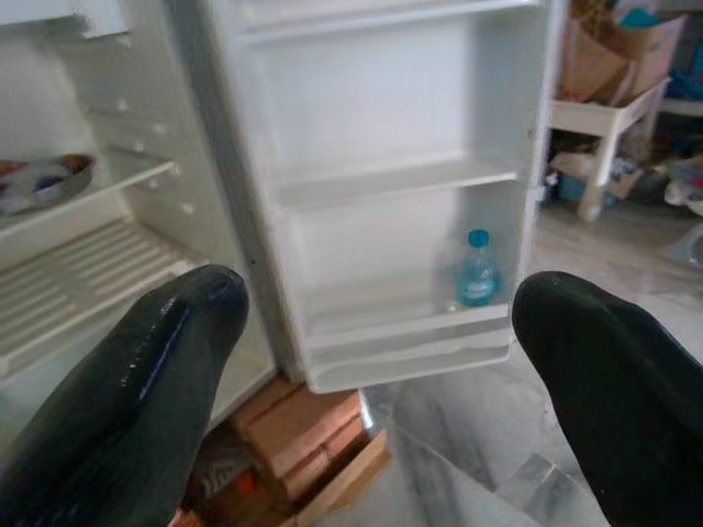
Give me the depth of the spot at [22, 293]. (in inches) The range from the camera to the spot at [22, 293] is 27.7 inches.
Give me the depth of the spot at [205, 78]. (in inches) The range from the camera to the spot at [205, 78] is 20.3 inches.
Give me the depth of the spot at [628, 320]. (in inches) The range from the camera to the spot at [628, 320] is 2.9 inches.
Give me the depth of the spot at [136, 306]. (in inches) The range from the camera to the spot at [136, 306] is 2.9 inches.
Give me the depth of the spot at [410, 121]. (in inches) The range from the camera to the spot at [410, 121] is 22.9 inches.
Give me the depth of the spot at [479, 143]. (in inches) The range from the camera to the spot at [479, 143] is 23.6 inches.
